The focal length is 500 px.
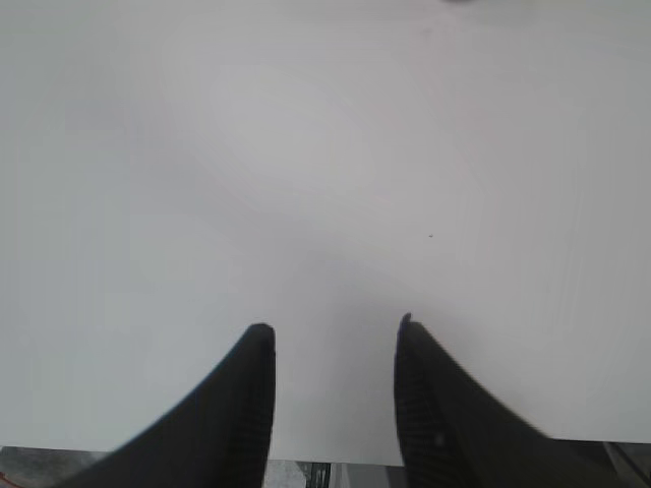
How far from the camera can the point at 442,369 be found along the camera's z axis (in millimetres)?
94

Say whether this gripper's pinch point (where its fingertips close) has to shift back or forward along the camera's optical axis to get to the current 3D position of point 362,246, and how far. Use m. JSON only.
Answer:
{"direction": "forward", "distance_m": 0.209}

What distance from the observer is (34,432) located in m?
0.34

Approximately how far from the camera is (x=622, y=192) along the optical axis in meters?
0.33

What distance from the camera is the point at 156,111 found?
323 mm

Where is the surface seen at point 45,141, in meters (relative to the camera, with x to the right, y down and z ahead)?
(-0.180, -0.055, 0.324)

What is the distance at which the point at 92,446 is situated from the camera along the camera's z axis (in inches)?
13.38

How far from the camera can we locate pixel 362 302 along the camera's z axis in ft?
1.09

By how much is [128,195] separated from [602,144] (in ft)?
1.01

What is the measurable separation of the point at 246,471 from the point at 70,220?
28.8 centimetres

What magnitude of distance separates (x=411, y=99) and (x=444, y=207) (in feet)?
0.24

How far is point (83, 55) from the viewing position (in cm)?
32.1

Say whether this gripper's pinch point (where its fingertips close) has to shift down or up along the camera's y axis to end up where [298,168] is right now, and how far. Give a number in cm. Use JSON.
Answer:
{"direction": "up", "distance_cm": 7.0}

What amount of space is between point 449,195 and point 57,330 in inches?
10.73

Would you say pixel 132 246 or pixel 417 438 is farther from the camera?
pixel 132 246

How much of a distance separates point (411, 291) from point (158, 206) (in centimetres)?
17.5

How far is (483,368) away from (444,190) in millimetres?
122

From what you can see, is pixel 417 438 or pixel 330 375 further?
pixel 330 375

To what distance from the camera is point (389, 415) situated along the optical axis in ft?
1.11

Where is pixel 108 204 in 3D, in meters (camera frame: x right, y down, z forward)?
(-0.141, -0.014, 0.327)

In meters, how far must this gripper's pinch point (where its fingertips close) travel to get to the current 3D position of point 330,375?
0.23

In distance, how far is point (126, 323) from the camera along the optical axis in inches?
13.11

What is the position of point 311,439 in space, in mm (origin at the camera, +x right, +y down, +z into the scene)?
(-10, 144, 339)

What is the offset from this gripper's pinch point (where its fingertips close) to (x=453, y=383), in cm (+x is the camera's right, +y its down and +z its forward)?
(2.0, -0.4, -3.1)
